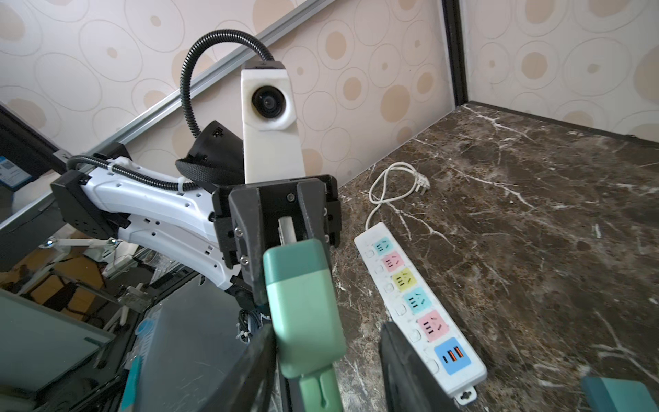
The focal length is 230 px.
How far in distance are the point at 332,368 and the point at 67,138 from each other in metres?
0.773

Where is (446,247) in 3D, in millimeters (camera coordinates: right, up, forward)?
(231, -77, 450)

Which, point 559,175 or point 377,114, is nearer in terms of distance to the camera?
point 559,175

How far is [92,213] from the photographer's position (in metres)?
0.301

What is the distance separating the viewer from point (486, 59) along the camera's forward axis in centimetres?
63.8

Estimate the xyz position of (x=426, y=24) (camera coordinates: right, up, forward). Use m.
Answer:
(0.278, 0.476, 0.650)

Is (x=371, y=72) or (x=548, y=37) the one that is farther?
(x=371, y=72)

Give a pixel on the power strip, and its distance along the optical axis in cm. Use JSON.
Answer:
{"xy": [394, 303], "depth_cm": 39.6}

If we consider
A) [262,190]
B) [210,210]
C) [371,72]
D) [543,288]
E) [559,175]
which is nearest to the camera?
[262,190]

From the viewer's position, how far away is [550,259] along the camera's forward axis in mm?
360

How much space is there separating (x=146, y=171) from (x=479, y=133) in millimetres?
734

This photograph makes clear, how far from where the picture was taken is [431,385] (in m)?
0.063

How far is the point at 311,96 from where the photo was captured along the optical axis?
64.5 centimetres

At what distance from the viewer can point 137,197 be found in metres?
0.294

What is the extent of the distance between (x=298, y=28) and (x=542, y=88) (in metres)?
0.601

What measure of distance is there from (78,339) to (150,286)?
2.059m

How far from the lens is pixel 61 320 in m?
1.914

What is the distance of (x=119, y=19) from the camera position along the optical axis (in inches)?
18.23
